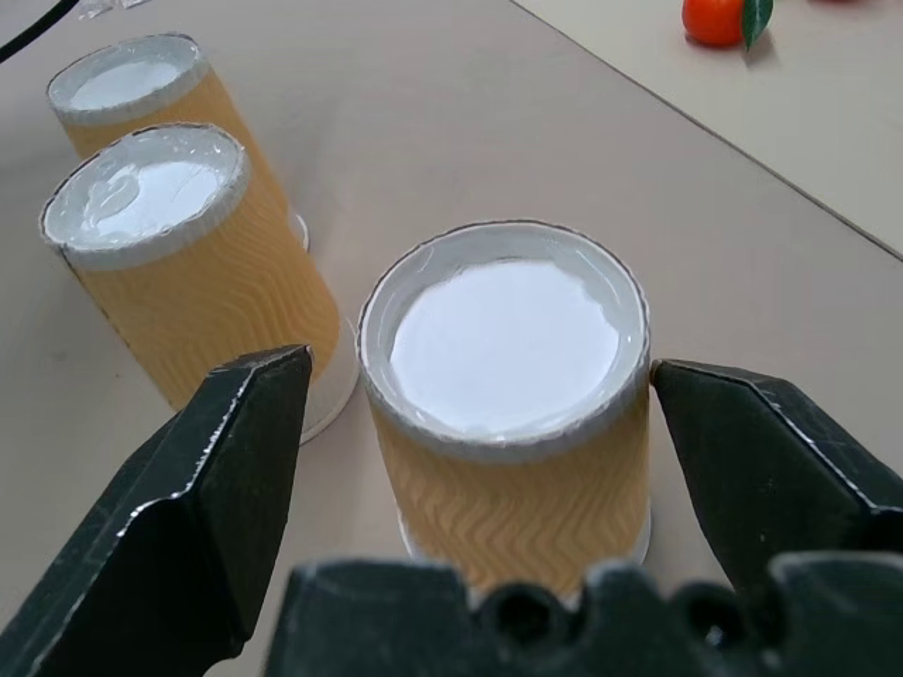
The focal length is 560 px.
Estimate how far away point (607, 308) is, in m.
0.098
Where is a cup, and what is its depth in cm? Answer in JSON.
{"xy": [167, 226], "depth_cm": 13.0}
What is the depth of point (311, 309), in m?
0.170
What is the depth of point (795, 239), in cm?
21.5
